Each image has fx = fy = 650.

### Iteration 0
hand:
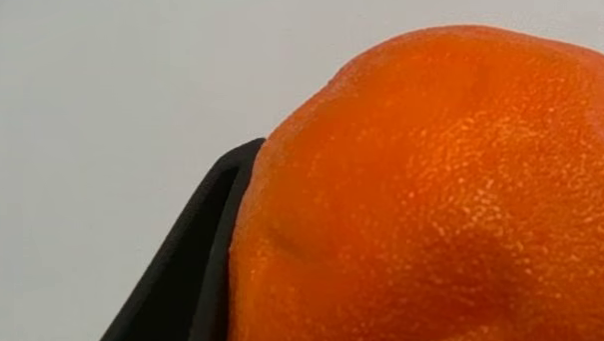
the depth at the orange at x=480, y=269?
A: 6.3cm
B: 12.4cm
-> A
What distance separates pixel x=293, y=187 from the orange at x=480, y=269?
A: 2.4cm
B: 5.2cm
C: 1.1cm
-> A
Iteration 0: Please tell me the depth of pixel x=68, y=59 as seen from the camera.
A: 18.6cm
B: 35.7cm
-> A
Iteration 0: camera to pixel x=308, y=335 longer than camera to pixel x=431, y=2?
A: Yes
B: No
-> B

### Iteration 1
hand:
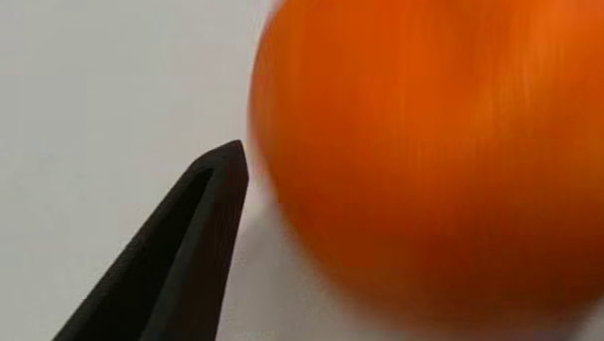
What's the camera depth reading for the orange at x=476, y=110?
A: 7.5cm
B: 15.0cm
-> A
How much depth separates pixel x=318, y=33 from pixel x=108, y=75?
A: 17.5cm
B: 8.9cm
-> B
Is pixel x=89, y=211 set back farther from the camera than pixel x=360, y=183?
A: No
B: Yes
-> B

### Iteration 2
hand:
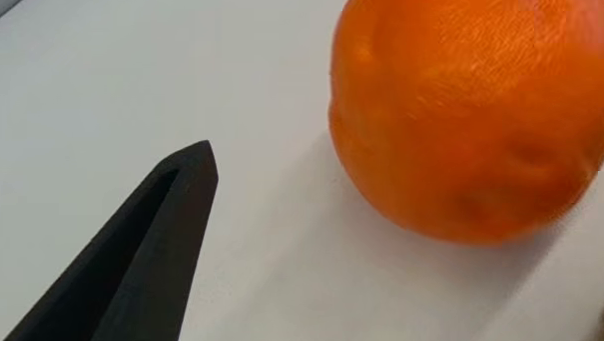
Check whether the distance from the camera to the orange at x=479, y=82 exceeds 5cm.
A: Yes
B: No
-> A
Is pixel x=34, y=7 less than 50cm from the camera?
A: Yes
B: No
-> A
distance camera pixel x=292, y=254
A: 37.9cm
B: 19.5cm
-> B
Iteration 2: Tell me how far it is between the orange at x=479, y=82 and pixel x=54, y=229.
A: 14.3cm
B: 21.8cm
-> A
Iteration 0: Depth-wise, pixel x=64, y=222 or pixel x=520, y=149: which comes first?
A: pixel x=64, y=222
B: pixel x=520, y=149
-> B
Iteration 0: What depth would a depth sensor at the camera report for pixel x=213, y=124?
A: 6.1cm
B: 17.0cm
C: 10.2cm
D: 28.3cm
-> B
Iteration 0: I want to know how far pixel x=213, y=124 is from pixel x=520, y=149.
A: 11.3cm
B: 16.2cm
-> A
